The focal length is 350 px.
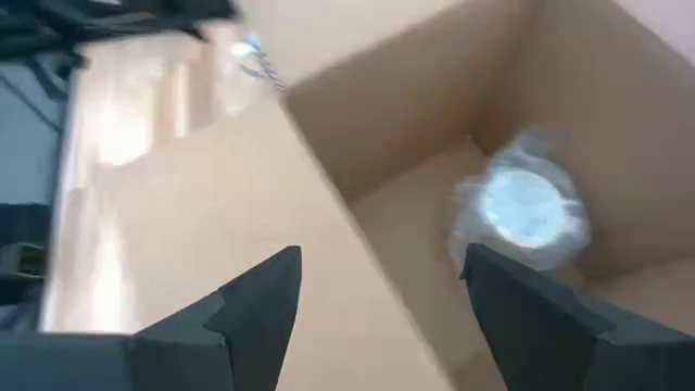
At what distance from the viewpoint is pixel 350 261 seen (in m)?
0.195

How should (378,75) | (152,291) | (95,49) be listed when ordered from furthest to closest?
(95,49) → (378,75) → (152,291)

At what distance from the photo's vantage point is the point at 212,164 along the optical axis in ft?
0.737

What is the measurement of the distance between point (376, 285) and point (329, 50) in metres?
0.155

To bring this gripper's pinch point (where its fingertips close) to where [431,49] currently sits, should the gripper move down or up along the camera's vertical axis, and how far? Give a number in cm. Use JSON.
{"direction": "up", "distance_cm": 13.3}

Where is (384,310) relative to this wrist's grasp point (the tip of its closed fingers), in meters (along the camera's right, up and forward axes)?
(0.009, -0.041, 0.075)

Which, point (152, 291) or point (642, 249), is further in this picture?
point (642, 249)

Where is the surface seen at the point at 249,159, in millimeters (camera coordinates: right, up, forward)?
(-63, 24, 225)

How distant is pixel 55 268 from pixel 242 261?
0.479m

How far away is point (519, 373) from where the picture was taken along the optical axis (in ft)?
0.256

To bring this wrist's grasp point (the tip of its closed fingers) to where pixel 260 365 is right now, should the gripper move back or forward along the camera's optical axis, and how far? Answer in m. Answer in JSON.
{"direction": "back", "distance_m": 0.038}

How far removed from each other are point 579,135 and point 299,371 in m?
0.314

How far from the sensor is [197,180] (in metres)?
0.221

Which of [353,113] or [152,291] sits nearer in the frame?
[152,291]

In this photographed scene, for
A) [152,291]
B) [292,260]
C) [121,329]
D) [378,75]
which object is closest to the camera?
[292,260]

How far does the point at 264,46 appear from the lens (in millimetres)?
241

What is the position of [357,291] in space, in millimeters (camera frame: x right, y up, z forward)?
(5, -51, 189)

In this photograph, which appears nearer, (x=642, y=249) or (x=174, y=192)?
(x=174, y=192)

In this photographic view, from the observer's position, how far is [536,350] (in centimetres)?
7.2

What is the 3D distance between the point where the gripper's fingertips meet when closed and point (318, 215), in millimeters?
102

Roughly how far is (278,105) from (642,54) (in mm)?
250

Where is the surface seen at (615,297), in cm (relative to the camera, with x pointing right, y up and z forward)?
(26.0, -9.7, 33.8)

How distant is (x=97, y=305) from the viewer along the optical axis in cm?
47.8

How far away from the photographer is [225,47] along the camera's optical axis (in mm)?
661

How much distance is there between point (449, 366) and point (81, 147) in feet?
2.163

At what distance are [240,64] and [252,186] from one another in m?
0.504

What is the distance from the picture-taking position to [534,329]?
7.2 centimetres
